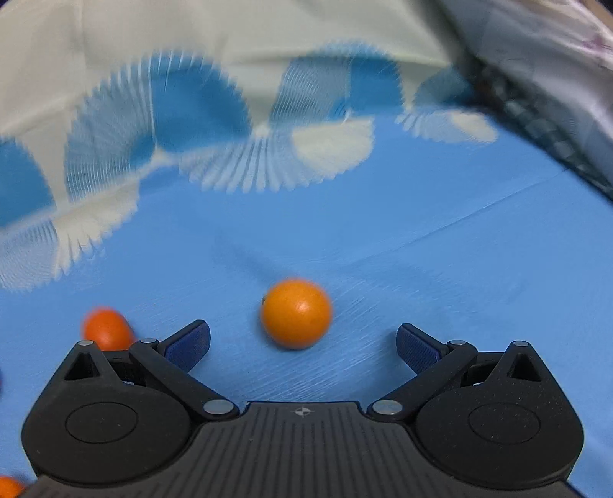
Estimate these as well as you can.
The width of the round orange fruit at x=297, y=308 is 4cm.
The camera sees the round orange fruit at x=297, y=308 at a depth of 14cm.
